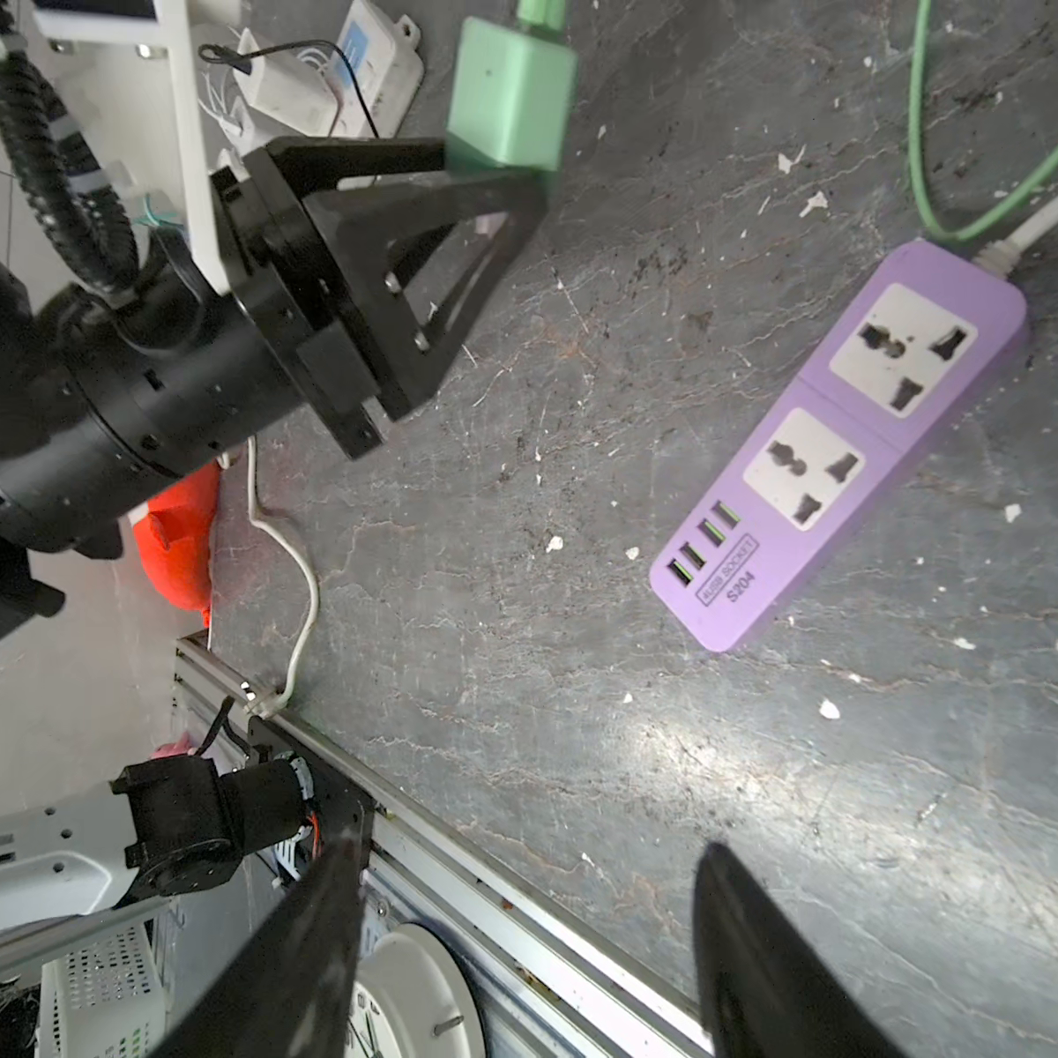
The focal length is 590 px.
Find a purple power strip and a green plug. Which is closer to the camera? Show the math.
Purple power strip: at (920, 339), depth ≈ 20.5 cm
Green plug: at (514, 78), depth ≈ 18.2 cm
Comparison: 18.2 < 20.5
Closer: green plug
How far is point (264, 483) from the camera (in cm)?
58.6
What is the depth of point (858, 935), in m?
0.241
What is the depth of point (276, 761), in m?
0.504
